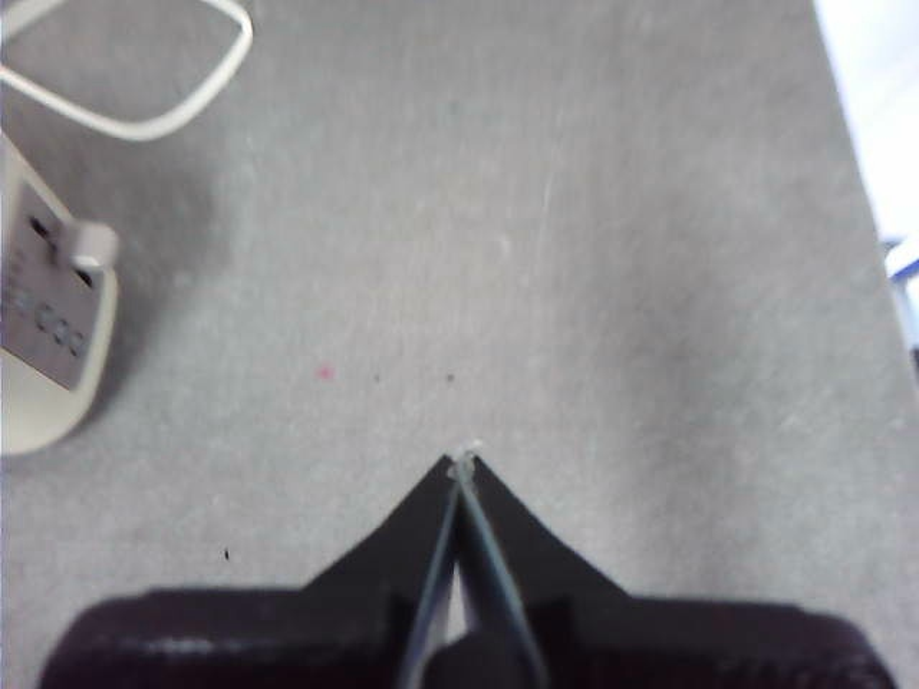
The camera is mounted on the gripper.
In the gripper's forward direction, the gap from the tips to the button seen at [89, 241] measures 22 cm.
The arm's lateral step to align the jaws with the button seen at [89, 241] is 20 cm left.
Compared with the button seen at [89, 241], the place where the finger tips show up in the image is lower.
